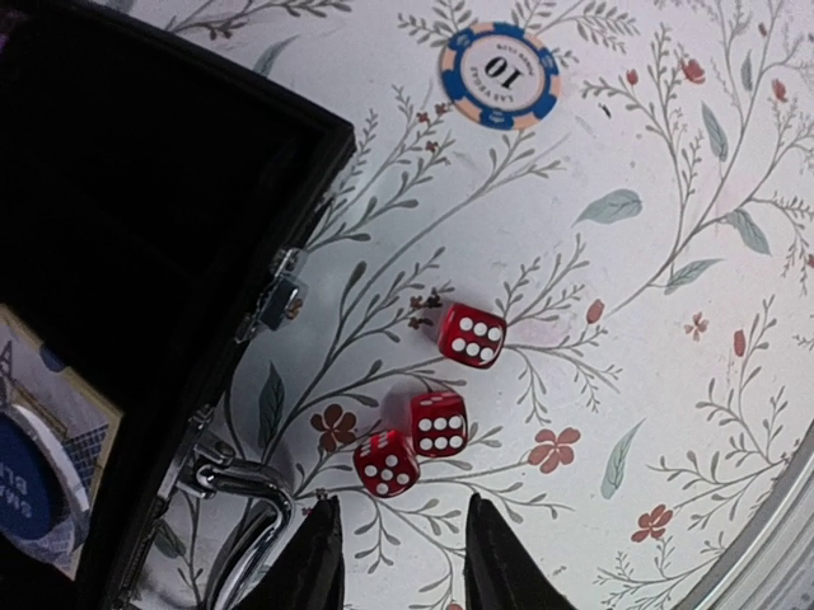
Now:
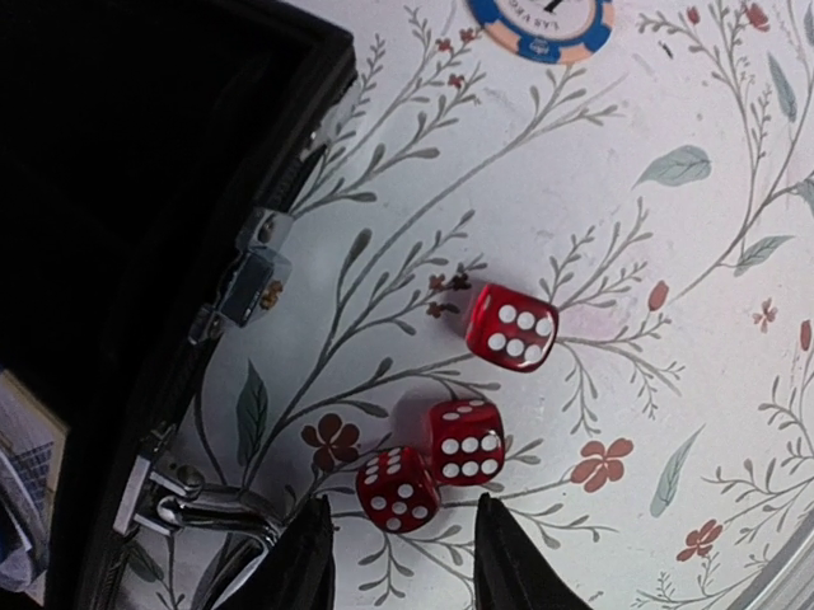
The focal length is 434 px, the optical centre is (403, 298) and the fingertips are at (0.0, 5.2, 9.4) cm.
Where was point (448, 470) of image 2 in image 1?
[424, 444]
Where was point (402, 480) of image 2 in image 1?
[389, 453]
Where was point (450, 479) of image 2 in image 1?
[426, 451]
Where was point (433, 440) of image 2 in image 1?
[412, 421]
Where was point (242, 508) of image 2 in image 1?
[262, 478]
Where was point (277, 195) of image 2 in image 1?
[298, 237]
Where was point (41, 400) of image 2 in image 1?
[100, 391]
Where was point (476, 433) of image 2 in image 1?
[445, 415]
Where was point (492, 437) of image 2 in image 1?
[458, 418]
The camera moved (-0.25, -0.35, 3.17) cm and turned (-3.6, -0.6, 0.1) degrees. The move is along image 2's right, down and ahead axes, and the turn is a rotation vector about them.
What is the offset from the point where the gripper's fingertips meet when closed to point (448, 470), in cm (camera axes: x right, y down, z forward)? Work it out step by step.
Same point in image 1: (424, 444)
Lens distortion: small
With the camera's turn undone = (424, 444) rotated by (3.6, 0.6, -0.1) degrees = (428, 414)
Shift in y = 414 - 470 = -56 px
Pixels from centre = 414 - 298 = 116 px
Depth = (focal length * move down - pixels from centre * move ahead) / shift = (434 * (-0.35) - 116 * 3.17) / (-56) = (-151.9 - 367.72) / (-56) = -519.62 / (-56) = 9.3 cm
Right of the camera ≈ 1.0 cm
Down from the camera ≈ 3.9 cm
From the fingertips = (right, down, depth) - fingertips = (1.0, 3.9, 9.3) - (0.0, 5.2, 9.4) = (1.0, -1.3, -0.1) cm
Would closing now pinch that exact spot? maybe
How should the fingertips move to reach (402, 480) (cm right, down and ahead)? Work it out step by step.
Same point in image 1: (389, 453)
Lens distortion: small
With the camera's turn undone = (389, 453) rotated by (3.6, 0.6, -0.1) degrees = (394, 423)
Shift in y = 423 - 480 = -57 px
Pixels from centre = 423 - 298 = 125 px
Depth = (focal length * move down - pixels from centre * move ahead) / shift = (434 * (-0.35) - 125 * 3.17) / (-57) = (-151.9 - 396.25) / (-57) = -548.15 / (-57) = 9.6 cm
Right of the camera ≈ 0.0 cm
Down from the camera ≈ 4.3 cm
From the fingertips = (right, down, depth) - fingertips = (0.0, 4.3, 9.6) - (0.0, 5.2, 9.4) = (0.0, -0.9, 0.2) cm
Would closing now pinch that exact spot? maybe
